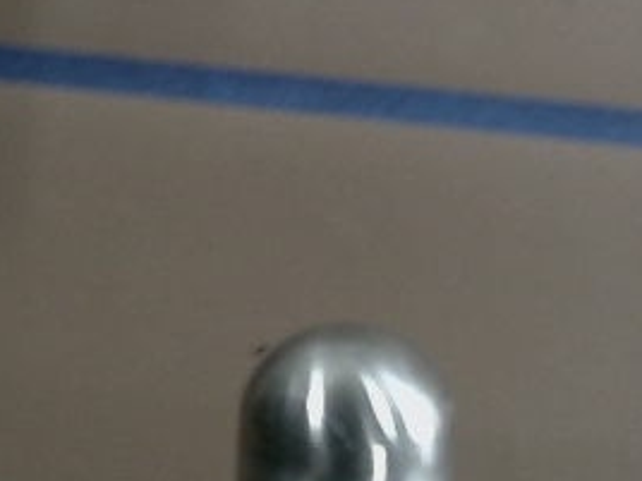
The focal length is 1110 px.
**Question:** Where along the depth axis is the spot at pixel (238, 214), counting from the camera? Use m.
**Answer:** It's about 0.290 m away.

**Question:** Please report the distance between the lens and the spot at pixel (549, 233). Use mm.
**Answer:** 290 mm or so.

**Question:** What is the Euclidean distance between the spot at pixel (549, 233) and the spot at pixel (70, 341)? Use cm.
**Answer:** Around 12.7 cm.

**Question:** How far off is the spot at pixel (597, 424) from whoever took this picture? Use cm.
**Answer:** 28.8 cm from the camera.

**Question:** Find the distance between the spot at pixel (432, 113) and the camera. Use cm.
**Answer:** It's 29.2 cm away.

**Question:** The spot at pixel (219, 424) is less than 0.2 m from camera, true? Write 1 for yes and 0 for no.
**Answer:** 0

